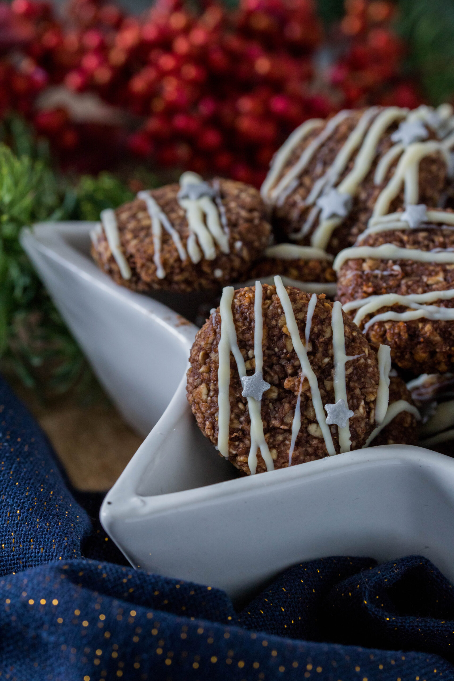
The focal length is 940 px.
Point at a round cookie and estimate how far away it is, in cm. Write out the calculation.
Pixel: (280, 378)
Edges: (195, 341), (374, 419)
Size in pixels = sqrt((374 - 195)**2 + (419 - 341)**2) = 195 px
True size ~ 5.1 cm
Distance = focal length * true size / size in pixels = 940 * 5.1 / 195 = 24.6 cm
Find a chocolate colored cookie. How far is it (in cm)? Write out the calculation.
Pixel: (183, 236)
Edges: (92, 254), (266, 220)
Size in pixels = sqrt((266 - 92)**2 + (254 - 220)**2) = 177 px
True size ~ 5.5 cm
Distance = focal length * true size / size in pixels = 940 * 5.5 / 177 = 29.2 cm
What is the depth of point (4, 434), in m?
0.29
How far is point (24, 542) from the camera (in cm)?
25.4
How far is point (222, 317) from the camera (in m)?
0.24
